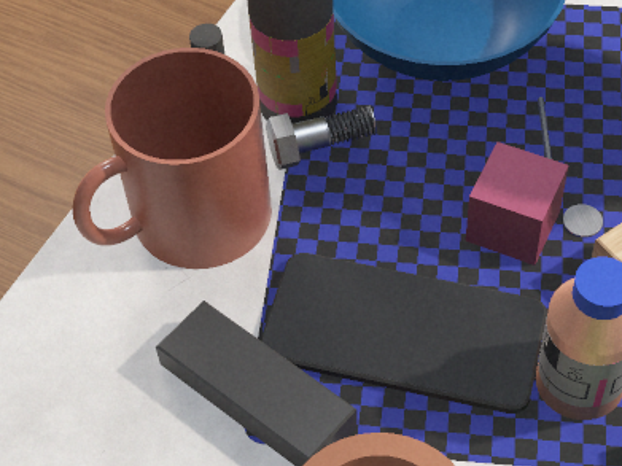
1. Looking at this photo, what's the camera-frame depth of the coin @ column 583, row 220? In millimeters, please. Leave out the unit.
805
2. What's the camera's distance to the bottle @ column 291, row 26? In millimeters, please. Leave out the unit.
781
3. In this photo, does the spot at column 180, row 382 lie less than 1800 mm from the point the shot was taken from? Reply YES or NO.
YES
